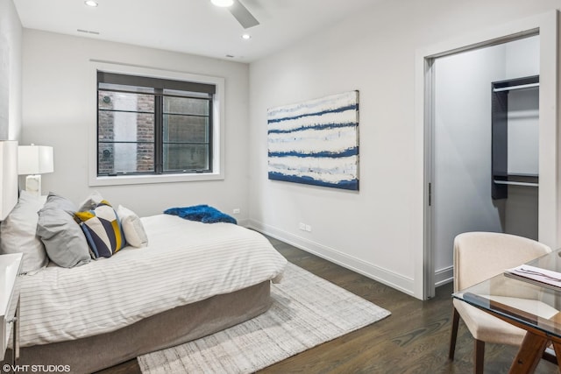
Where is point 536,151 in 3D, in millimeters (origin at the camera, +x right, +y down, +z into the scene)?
(2786, -391, 3646)

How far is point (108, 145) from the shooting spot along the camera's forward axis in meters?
4.62

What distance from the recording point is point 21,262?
1.67 meters

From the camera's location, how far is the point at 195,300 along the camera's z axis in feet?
7.30

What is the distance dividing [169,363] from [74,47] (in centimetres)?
397

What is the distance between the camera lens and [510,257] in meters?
2.02

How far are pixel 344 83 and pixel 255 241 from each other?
2083mm

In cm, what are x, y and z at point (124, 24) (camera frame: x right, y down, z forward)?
(-177, -183, 379)

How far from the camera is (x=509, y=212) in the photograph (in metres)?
3.86

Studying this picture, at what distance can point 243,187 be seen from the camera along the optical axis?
562 cm

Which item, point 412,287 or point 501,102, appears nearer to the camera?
point 412,287

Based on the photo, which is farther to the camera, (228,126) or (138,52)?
(228,126)

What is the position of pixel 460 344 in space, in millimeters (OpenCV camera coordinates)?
(1219, 1068, 2271)

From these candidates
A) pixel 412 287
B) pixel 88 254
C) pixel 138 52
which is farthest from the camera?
pixel 138 52

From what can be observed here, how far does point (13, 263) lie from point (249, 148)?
165 inches

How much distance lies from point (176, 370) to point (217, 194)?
3520 mm

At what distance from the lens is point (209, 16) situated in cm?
356

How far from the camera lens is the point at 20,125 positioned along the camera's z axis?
3762mm

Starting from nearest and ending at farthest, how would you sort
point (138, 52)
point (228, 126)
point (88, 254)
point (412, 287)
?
point (88, 254)
point (412, 287)
point (138, 52)
point (228, 126)

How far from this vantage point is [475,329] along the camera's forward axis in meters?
1.68

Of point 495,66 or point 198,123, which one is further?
point 198,123

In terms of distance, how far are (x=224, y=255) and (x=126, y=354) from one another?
0.85 meters

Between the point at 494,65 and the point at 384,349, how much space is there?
10.4 feet
